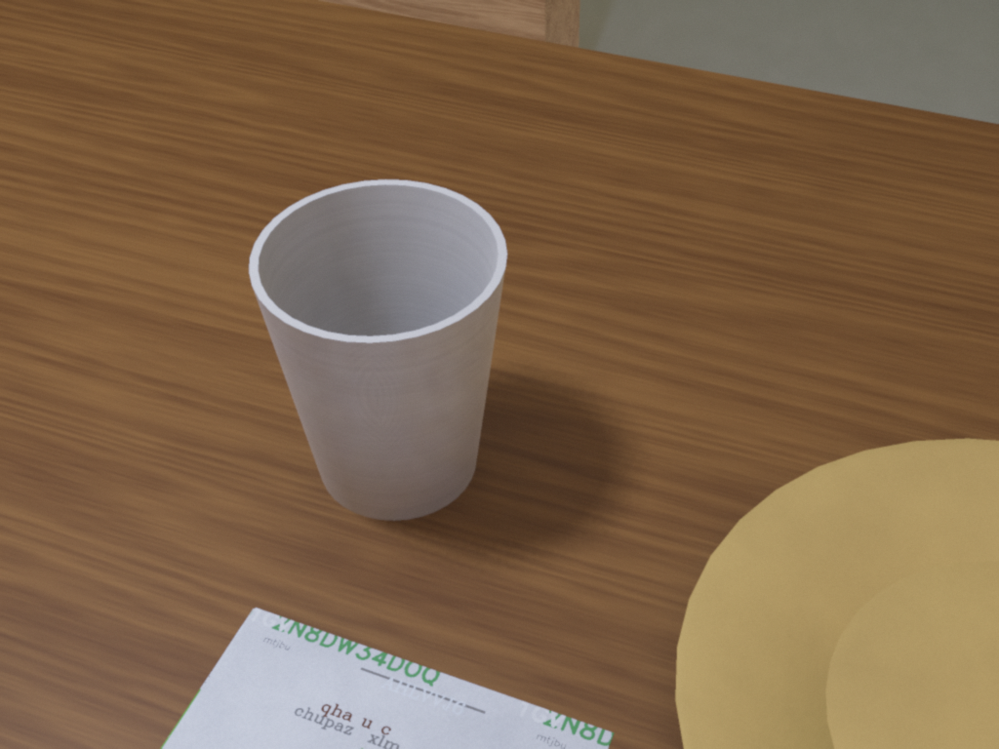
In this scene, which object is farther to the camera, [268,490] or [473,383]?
[268,490]

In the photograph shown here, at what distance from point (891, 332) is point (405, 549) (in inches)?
9.24

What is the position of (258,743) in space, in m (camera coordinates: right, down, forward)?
(-0.076, 0.117, 0.433)

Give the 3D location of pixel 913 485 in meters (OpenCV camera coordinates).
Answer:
(0.154, 0.041, 0.510)

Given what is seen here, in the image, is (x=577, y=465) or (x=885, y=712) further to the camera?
(x=577, y=465)

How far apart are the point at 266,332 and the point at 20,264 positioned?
0.129 meters

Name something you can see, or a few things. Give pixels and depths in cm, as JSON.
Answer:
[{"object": "cup", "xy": [392, 388], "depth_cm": 45.6}]

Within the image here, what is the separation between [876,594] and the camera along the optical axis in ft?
1.590

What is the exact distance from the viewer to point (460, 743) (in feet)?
1.418

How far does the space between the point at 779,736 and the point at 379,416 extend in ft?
0.549

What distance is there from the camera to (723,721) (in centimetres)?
43.8

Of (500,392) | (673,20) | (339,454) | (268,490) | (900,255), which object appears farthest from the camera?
(673,20)

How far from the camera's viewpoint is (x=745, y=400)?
0.561m

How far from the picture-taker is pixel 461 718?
439 millimetres

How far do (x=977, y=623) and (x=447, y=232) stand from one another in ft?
0.762

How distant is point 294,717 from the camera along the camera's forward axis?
440 mm

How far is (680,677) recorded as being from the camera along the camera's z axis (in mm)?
448

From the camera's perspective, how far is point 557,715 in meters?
0.439
